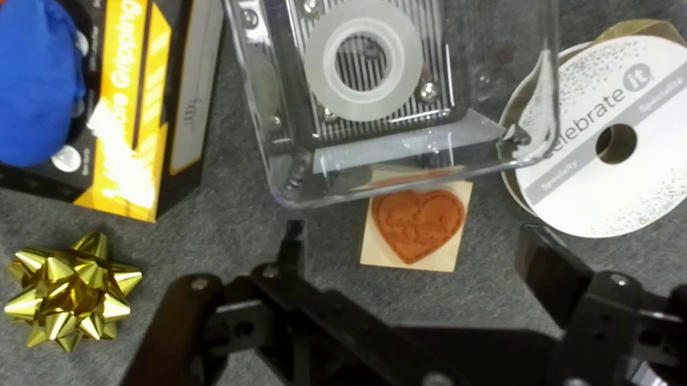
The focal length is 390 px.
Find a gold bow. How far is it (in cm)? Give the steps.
Location: (73, 295)
Opposite edges: (62, 250), (84, 336)
Span in the image = sqrt((84 - 62)^2 + (336 - 250)^2) = 89 px
Real span: about 4.8 cm
Depth = focal length * real span / span in the image = 390 * 4.8 / 89 = 21.0 cm
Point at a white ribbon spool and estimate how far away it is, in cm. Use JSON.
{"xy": [596, 177], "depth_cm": 19.6}
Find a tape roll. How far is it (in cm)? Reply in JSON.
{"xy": [363, 59], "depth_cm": 18.5}
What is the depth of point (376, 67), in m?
0.19
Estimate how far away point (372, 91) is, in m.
0.18
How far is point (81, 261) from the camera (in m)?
0.21
